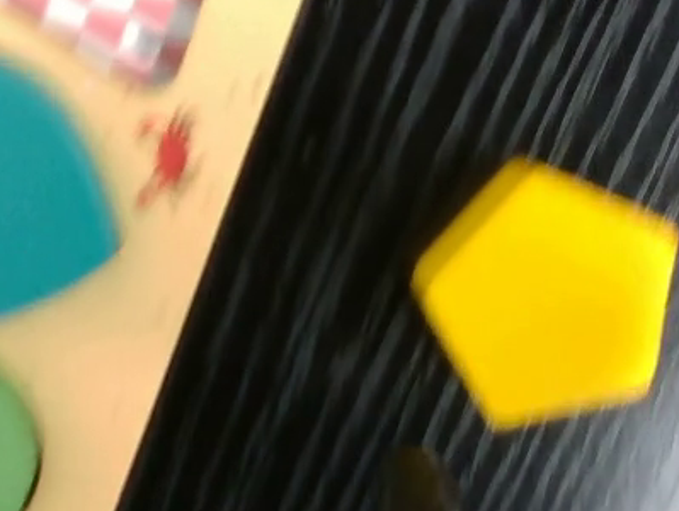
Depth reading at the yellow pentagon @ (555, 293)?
about 14.4 cm

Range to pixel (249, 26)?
about 14.3 cm

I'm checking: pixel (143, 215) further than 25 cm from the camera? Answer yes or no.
no

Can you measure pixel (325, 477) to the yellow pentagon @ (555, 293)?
about 4.9 cm

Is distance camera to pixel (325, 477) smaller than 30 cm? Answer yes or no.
yes

